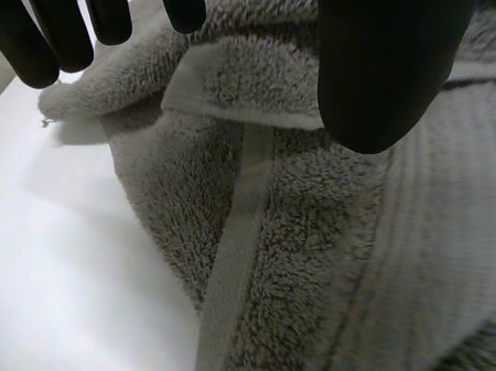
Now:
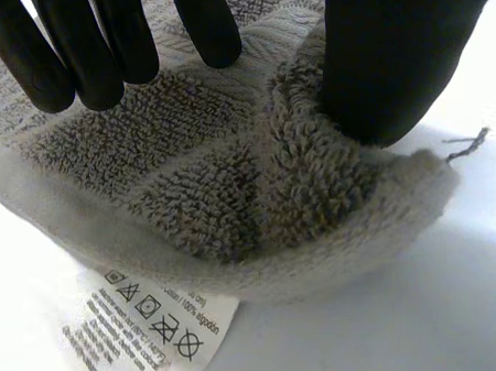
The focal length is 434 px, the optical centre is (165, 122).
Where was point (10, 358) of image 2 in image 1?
out of view
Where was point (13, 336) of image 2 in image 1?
out of view
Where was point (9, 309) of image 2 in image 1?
out of view
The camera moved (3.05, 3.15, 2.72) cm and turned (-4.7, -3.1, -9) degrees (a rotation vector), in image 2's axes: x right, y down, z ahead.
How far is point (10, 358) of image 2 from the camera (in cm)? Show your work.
Same point in image 1: out of view, so can't triangulate
Depth ≈ 12.9 cm
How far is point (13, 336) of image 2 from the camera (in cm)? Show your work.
Same point in image 1: out of view, so can't triangulate
Depth ≈ 13.5 cm
